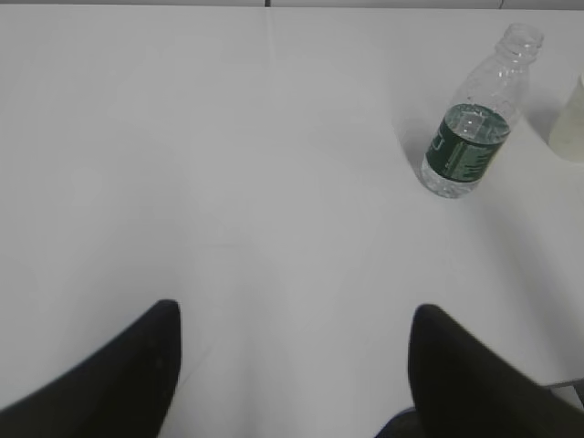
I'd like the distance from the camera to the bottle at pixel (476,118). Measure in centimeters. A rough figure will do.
41 cm.

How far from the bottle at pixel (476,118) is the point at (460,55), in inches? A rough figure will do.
12 in.

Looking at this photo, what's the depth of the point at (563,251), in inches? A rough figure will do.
17 in.

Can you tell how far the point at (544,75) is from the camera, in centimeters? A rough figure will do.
65 cm.

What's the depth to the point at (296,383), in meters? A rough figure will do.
0.33 m.

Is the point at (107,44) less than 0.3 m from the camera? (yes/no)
No.

